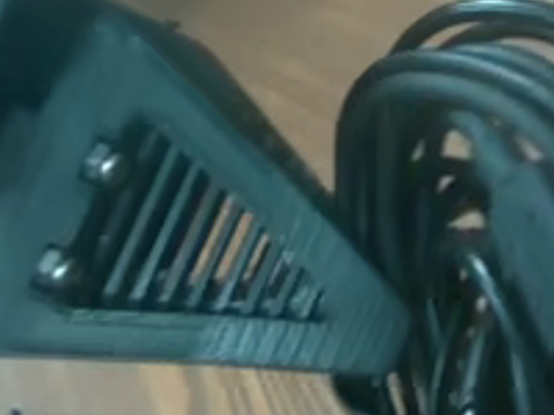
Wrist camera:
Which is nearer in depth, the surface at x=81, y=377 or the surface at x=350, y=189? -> The surface at x=350, y=189.
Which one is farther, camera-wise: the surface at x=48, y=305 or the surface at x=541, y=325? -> The surface at x=48, y=305.
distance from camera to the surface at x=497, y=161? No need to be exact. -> 13 centimeters.
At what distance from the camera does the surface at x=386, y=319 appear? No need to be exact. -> 16 centimeters.
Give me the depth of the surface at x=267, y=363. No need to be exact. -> 17 centimeters.
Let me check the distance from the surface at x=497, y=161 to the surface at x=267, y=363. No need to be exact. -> 6 centimeters.
